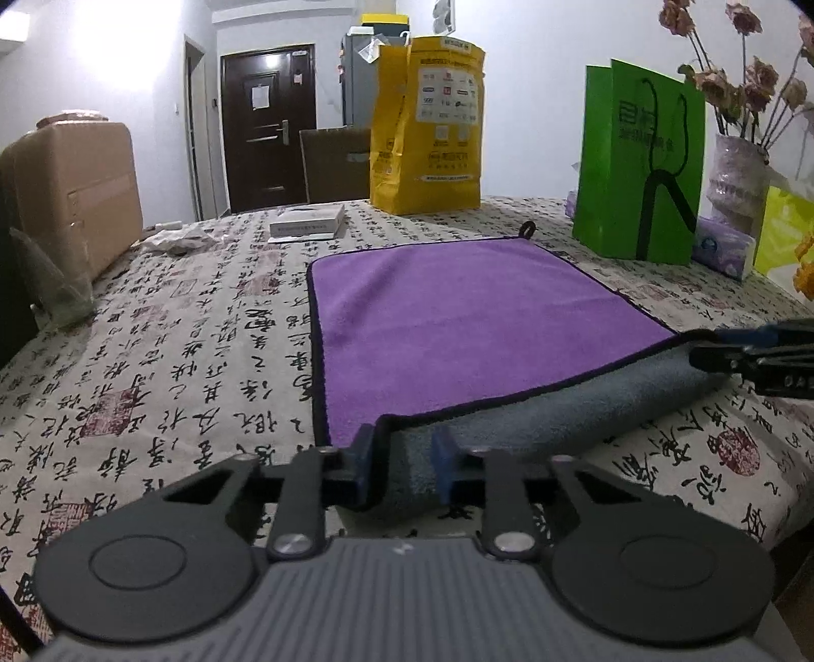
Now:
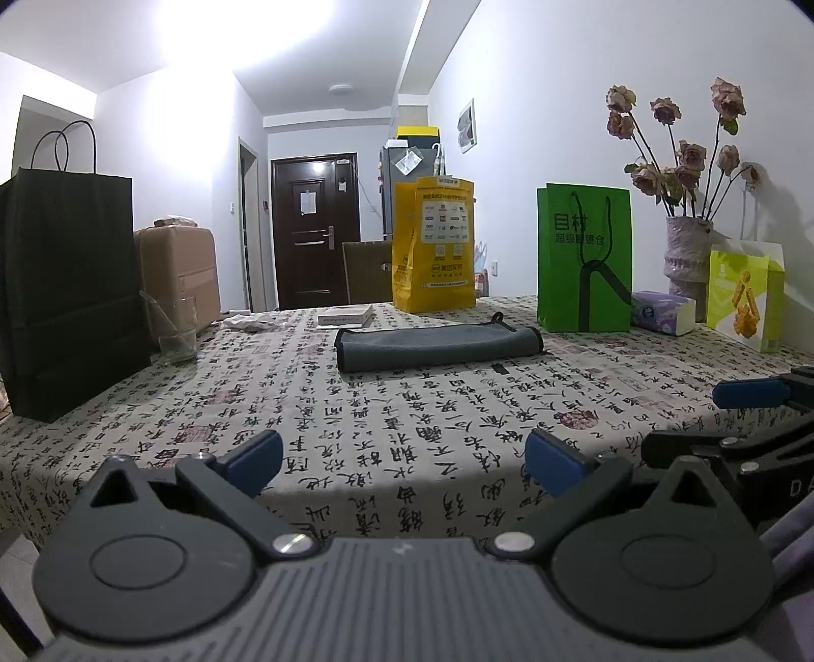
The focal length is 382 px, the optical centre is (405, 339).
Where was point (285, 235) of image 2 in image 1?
[235, 132]
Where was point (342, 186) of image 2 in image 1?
[298, 78]
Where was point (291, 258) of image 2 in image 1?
[243, 156]
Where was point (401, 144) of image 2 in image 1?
[366, 31]
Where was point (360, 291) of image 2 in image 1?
[321, 187]
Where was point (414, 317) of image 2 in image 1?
[405, 221]
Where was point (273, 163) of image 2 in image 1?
[223, 59]
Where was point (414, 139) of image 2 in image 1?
[381, 27]
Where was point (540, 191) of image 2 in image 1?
[591, 70]
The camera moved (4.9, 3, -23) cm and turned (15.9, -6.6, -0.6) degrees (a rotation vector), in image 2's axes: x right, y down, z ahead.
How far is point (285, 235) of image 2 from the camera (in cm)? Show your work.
Match in image 1: (235, 132)
Lens distortion: too large to triangulate
Depth ≈ 481.0 cm
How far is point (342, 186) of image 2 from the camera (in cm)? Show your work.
Match in image 1: (298, 78)
Lens distortion: too large to triangulate
Depth ≈ 477.3 cm
